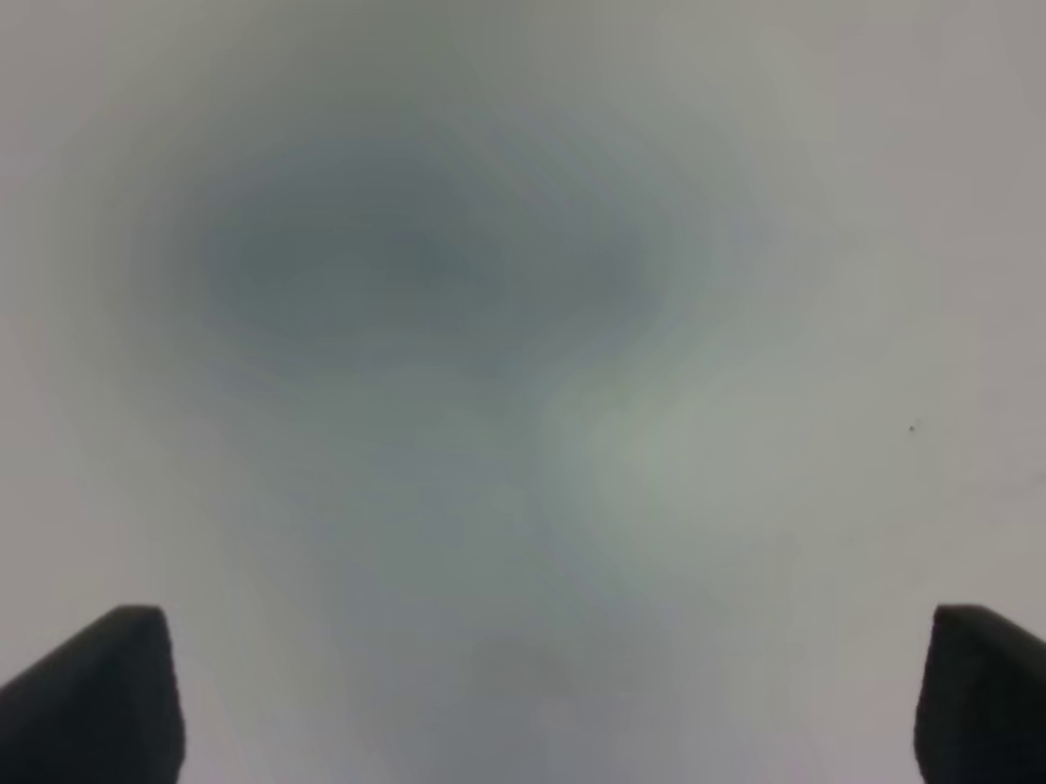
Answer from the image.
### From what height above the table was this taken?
28.7 cm

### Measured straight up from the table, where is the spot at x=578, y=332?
0.0 cm

